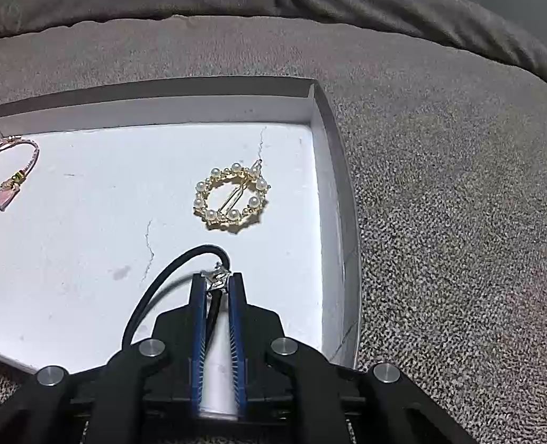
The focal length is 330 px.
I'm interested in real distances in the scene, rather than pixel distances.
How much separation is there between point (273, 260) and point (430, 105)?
25.9 cm

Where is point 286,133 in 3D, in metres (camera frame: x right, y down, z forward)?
(0.010, -0.062, 0.225)

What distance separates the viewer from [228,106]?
0.718ft

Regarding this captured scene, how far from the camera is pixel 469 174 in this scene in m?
0.22

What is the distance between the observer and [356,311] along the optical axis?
101 millimetres

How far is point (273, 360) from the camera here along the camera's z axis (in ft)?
0.25

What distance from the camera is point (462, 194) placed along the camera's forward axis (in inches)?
7.83

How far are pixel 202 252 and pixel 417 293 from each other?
0.11 meters

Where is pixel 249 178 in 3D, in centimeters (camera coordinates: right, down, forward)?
(-1.4, -2.6, 18.9)

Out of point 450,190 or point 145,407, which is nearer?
point 145,407

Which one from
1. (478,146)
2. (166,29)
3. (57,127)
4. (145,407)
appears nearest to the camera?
(145,407)

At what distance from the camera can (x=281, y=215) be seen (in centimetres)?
17.2

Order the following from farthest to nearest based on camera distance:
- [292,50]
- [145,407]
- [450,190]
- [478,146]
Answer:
[292,50]
[478,146]
[450,190]
[145,407]

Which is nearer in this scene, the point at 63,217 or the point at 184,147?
the point at 63,217

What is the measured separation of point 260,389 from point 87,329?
94 mm

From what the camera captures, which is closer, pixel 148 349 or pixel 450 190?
pixel 148 349

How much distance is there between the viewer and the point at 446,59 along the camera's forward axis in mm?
427

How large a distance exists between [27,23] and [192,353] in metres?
0.92

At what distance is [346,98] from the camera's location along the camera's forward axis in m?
0.29

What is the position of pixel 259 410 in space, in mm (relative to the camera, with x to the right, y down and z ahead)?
(-1, 43, 65)

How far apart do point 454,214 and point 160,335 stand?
0.592ft

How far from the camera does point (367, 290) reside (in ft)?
0.48

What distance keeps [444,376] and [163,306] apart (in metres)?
0.13
